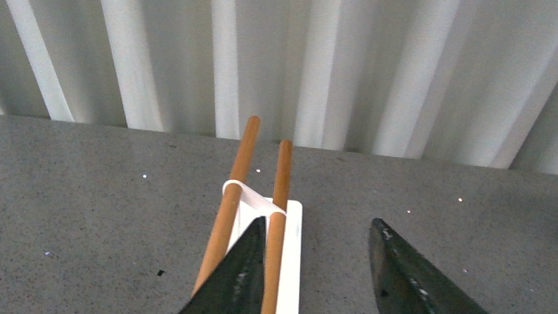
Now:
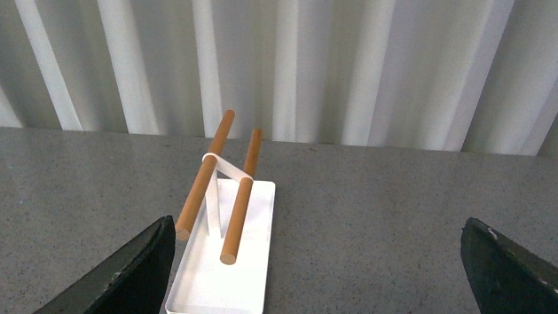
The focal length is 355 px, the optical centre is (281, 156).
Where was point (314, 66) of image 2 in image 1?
[353, 63]
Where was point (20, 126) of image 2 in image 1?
[1, 113]
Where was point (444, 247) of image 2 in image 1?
[511, 300]
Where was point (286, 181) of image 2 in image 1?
[314, 199]
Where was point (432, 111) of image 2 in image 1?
[483, 122]
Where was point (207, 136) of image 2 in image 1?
[218, 136]
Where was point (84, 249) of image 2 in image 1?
[67, 285]
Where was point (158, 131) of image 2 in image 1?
[162, 127]
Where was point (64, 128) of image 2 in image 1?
[52, 117]
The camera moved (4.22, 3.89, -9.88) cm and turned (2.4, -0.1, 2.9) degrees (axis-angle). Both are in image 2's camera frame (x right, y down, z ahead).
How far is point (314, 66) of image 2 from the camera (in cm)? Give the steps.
Same point in image 1: (353, 63)
Lens distortion: small
Corrected for the turn = (353, 63) rotated by (-2.4, 0.1, -2.9) degrees = (349, 75)
Parallax in x = 349 - 314 = 35 px
Pixels from centre = 349 - 281 = 68 px
Depth = (focal length × move right - pixels from centre × move ahead) / parallax = (355 × 4.22 - 68 × (-9.88)) / 35 = (1498.1 - (-671.84)) / 35 = 2169.94 / 35 = 62.0 cm
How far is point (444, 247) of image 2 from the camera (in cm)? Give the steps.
Same point in image 1: (511, 300)
Lens distortion: small
Corrected for the turn = (511, 300) rotated by (-2.4, 0.1, -2.9) degrees = (523, 306)
Parallax in x = 523 - 444 = 79 px
Pixels from centre = 523 - 281 = 242 px
Depth = (focal length × move right - pixels from centre × move ahead) / parallax = (355 × 4.22 - 242 × (-9.88)) / 79 = (1498.1 - (-2390.96)) / 79 = 3889.06 / 79 = 49.2 cm
